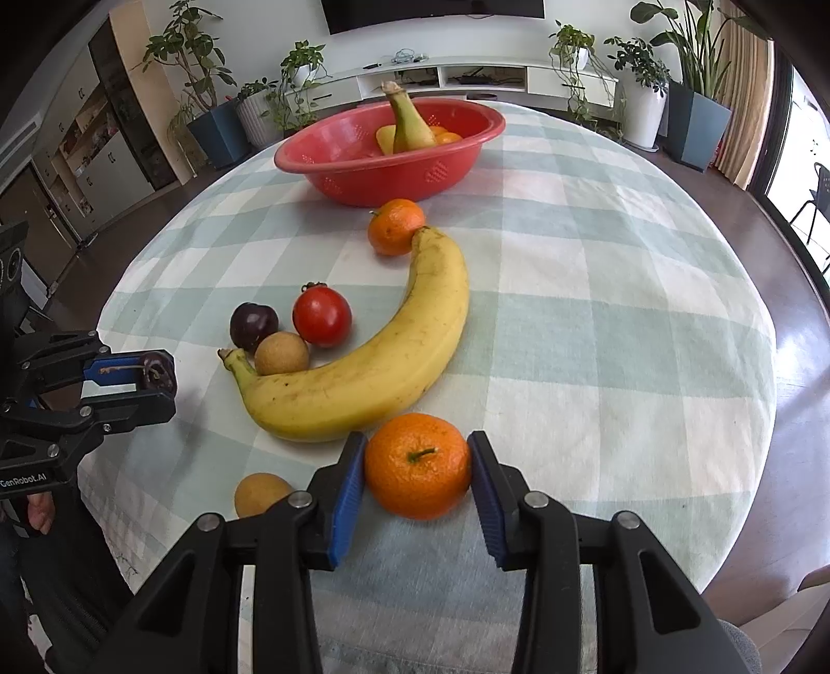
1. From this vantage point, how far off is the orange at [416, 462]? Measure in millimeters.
about 97 mm
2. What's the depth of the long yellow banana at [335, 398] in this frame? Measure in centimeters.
about 11.8 cm
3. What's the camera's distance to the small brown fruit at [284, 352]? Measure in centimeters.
about 14.2 cm
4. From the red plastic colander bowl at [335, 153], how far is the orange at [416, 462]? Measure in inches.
about 12.1 in
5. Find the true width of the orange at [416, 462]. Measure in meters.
about 0.036 m
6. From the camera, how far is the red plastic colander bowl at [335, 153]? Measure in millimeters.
about 267 mm
